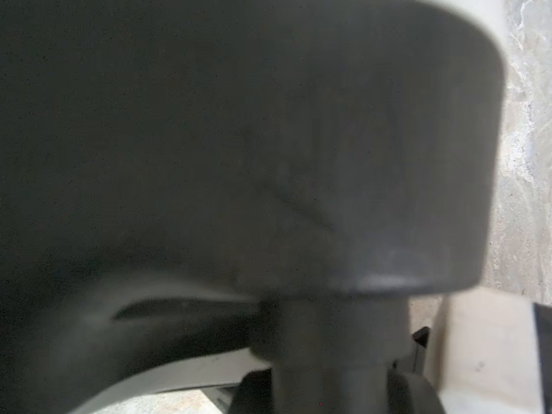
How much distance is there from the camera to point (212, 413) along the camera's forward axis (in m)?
0.238

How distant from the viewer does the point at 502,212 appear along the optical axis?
0.956ft

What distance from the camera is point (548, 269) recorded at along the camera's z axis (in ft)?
0.958

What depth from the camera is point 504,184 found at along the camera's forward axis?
0.969 ft

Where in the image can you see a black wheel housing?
(172, 135)

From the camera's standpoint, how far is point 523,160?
30.1cm

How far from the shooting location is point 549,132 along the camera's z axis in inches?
12.19
